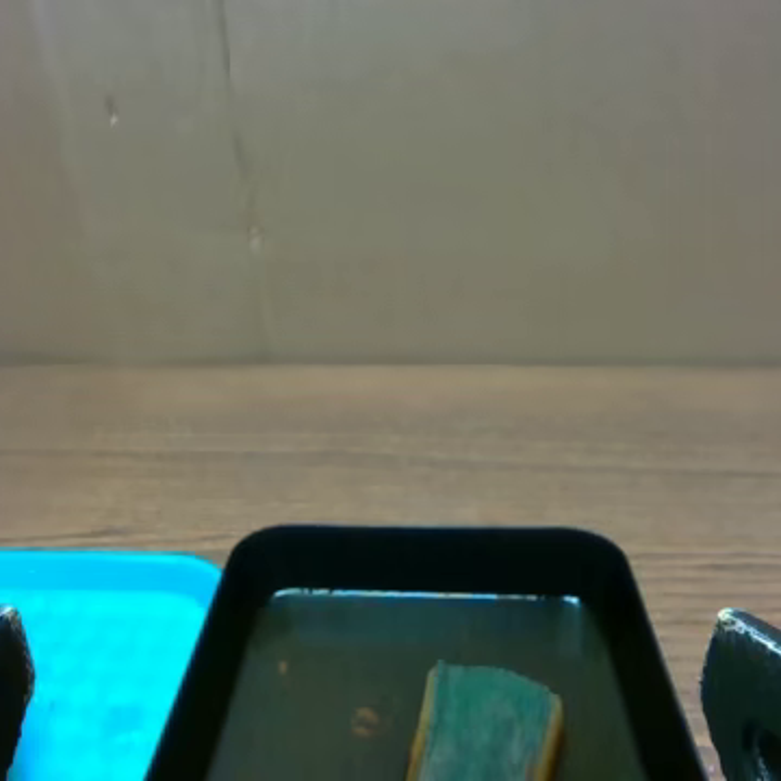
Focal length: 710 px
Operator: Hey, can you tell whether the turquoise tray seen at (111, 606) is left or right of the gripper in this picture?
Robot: left
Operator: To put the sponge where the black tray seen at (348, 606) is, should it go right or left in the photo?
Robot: left
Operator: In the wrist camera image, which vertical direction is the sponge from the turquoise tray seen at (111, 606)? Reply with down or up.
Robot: down
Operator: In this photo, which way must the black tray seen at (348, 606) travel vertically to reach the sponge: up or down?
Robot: down
